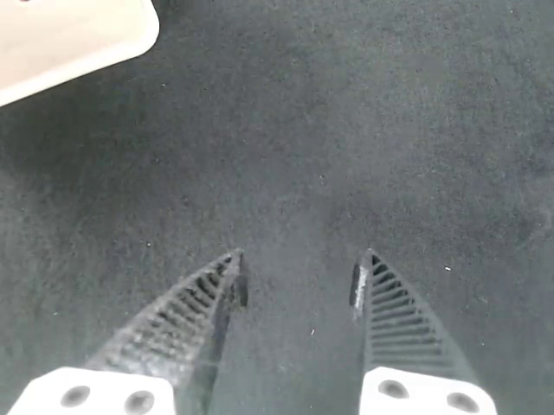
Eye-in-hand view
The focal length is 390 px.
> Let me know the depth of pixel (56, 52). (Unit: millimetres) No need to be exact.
202 millimetres
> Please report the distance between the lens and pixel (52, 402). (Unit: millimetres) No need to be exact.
75 millimetres
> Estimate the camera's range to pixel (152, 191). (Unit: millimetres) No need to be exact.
205 millimetres
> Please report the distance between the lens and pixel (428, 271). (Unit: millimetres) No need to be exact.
200 millimetres
